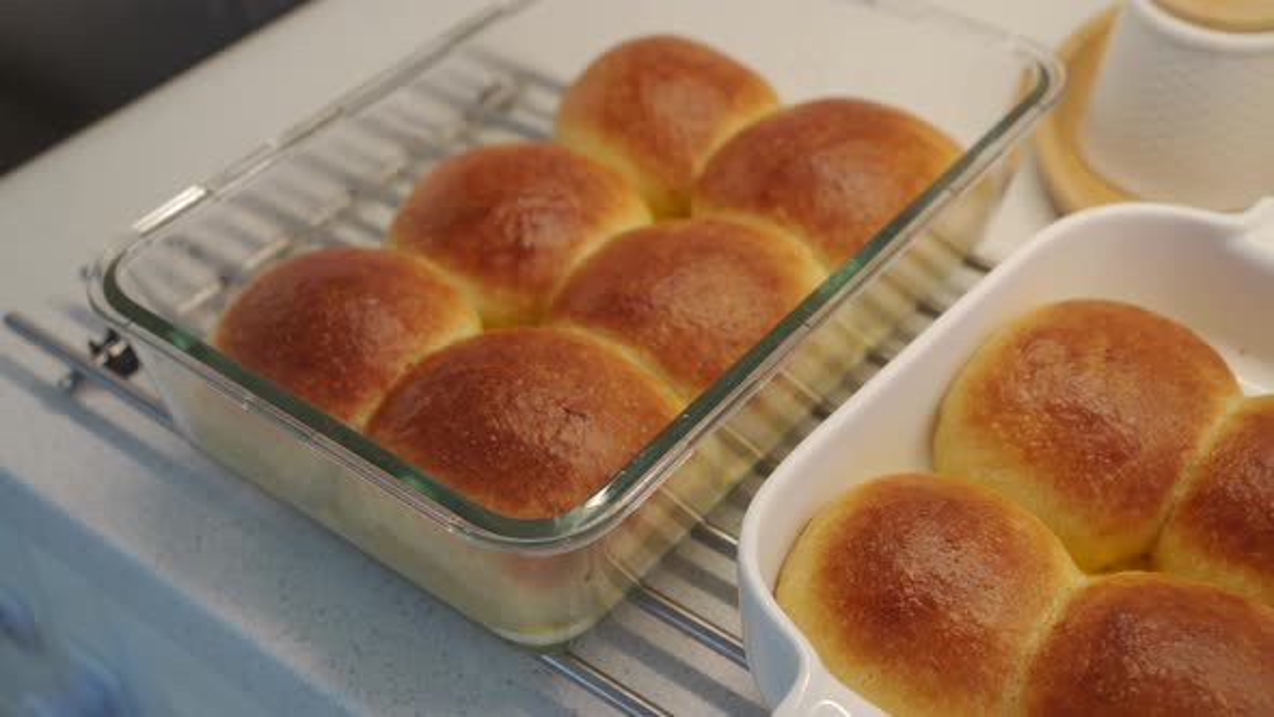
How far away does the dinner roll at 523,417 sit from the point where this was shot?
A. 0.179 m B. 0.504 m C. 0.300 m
B
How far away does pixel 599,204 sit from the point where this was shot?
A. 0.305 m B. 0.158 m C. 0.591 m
C
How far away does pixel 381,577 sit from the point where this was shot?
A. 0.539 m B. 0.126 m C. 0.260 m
A
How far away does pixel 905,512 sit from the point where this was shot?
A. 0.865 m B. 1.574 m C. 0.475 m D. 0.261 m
C
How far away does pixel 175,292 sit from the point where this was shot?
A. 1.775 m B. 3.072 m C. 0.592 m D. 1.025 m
C
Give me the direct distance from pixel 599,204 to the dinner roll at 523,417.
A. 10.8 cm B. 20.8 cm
A
